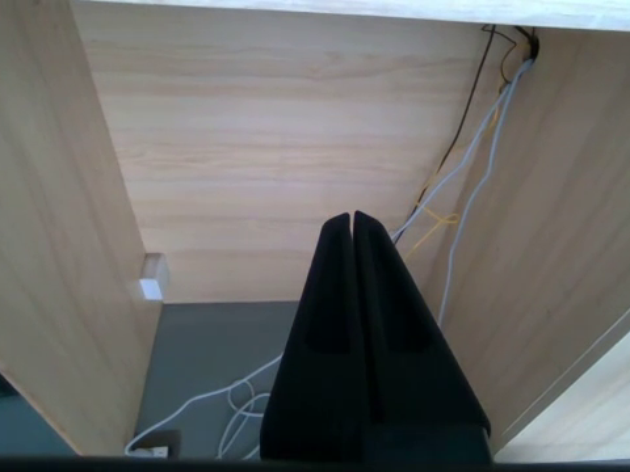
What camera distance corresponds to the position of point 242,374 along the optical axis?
1.07 meters

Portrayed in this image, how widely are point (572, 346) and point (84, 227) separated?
774 mm

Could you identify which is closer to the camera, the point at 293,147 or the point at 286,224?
the point at 293,147

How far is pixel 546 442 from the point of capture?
0.79m

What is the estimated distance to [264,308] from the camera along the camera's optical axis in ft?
3.90

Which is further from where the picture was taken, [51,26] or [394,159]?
[394,159]

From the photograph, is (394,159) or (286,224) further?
(286,224)

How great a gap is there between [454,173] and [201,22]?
55.7 centimetres

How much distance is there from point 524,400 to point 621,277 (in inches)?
11.74

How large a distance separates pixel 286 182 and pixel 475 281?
442mm

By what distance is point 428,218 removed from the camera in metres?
1.02

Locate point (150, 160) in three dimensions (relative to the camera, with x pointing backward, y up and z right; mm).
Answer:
(-870, 145, -322)

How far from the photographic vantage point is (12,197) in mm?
538

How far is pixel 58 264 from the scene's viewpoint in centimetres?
64.1

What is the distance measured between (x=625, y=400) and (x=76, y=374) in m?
0.87

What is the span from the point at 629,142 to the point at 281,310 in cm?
86.2

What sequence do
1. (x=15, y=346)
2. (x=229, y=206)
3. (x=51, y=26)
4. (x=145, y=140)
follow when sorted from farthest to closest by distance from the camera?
(x=229, y=206), (x=145, y=140), (x=51, y=26), (x=15, y=346)

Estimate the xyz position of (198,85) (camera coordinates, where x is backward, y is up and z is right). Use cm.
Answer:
(-77.4, 25.8, -20.2)

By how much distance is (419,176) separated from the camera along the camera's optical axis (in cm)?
94.8

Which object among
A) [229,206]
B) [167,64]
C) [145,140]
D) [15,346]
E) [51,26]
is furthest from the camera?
[229,206]

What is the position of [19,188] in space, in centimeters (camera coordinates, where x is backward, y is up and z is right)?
(-55.0, 5.8, -36.3)

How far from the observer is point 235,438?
0.97 meters

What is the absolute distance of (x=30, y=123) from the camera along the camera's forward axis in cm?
57.8
